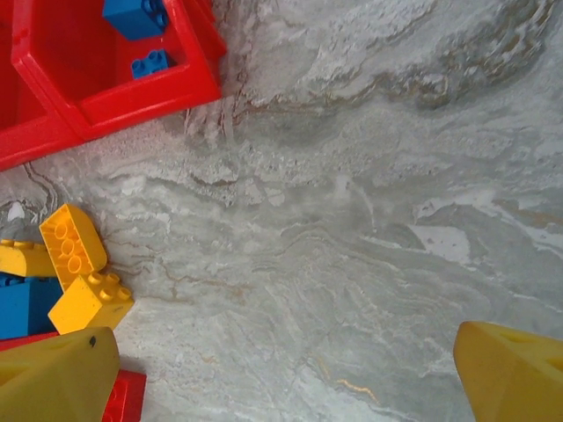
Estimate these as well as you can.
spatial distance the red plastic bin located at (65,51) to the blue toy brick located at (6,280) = 18.1 centimetres
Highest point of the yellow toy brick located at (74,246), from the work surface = 2.3 centimetres
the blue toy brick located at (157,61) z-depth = 26.5 centimetres
